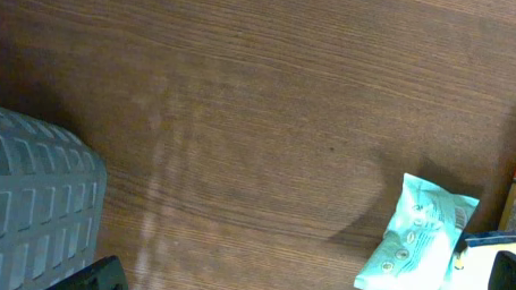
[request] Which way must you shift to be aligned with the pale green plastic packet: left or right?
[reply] Right.
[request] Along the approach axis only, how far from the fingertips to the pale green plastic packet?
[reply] Around 176mm.
